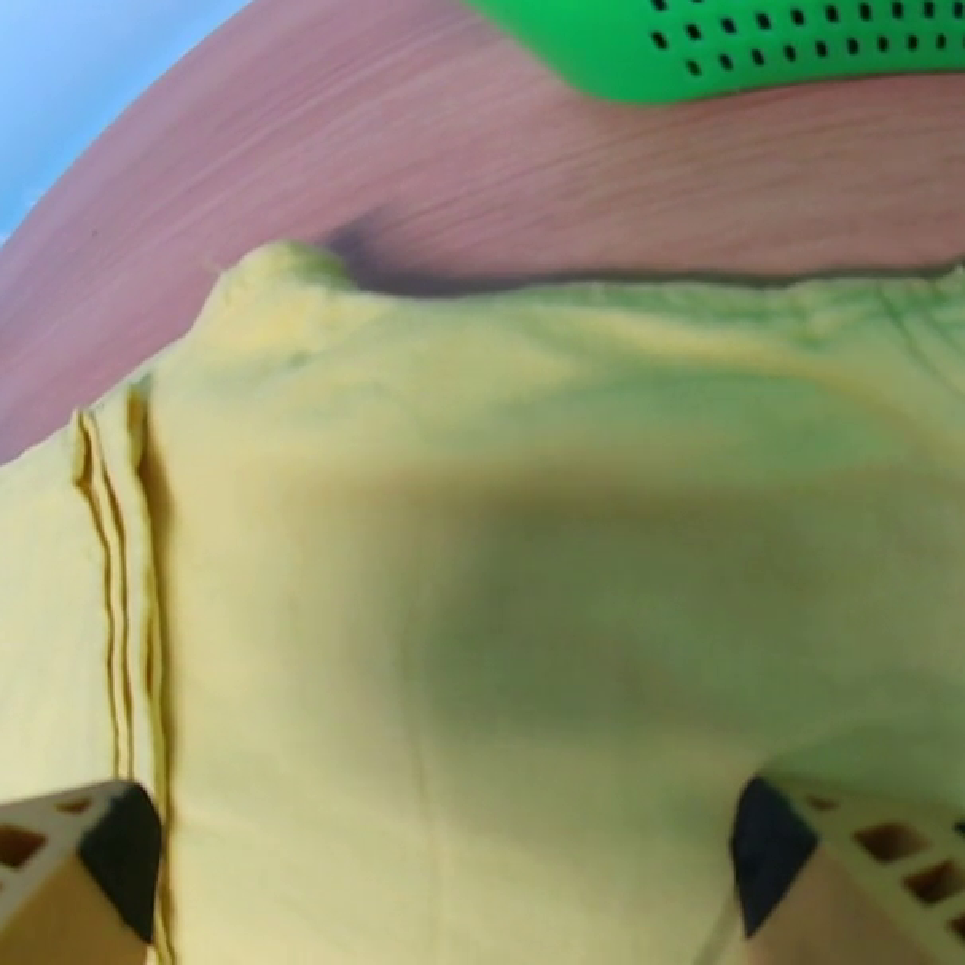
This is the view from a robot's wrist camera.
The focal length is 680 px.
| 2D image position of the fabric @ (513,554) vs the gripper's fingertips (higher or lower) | higher |
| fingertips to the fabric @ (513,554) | 0.055 m |
